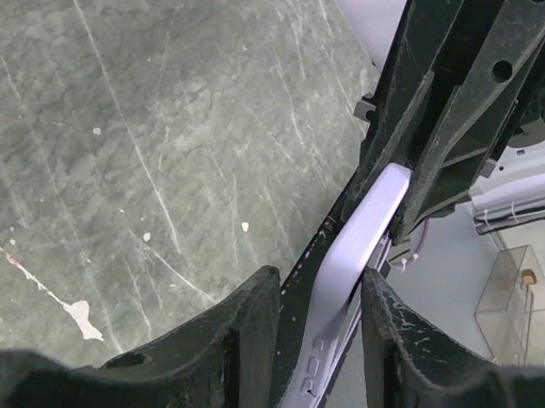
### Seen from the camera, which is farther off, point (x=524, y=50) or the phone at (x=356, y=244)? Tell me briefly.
Of point (x=524, y=50) and the phone at (x=356, y=244), the camera is farther from point (x=524, y=50).

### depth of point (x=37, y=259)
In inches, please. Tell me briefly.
The depth of point (x=37, y=259) is 13.5 inches.

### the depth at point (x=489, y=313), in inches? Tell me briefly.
The depth of point (x=489, y=313) is 30.5 inches.

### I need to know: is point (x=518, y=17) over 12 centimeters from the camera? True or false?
true

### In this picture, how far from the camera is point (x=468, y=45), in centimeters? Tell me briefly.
The depth of point (x=468, y=45) is 19.0 centimeters.

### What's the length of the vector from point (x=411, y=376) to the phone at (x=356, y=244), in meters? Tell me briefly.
Measured in 3D, the distance from point (x=411, y=376) to the phone at (x=356, y=244) is 0.076 meters.

